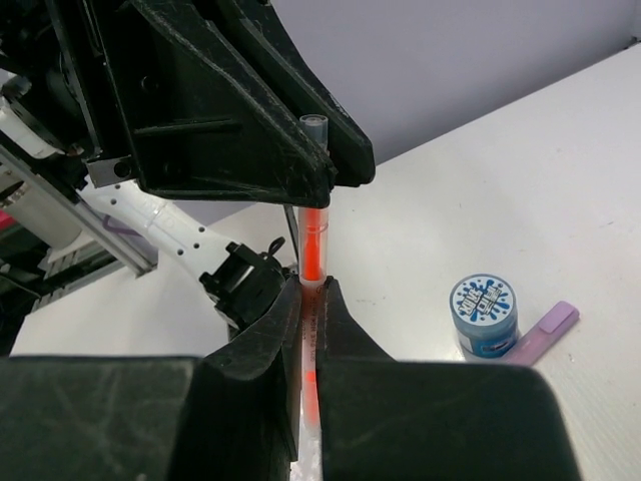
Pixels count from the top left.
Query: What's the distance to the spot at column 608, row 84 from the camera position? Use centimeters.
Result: I'd estimate 63 centimeters.
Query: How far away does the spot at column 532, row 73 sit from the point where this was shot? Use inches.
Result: Approximately 28 inches.
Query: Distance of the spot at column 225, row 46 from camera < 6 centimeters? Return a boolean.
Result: False
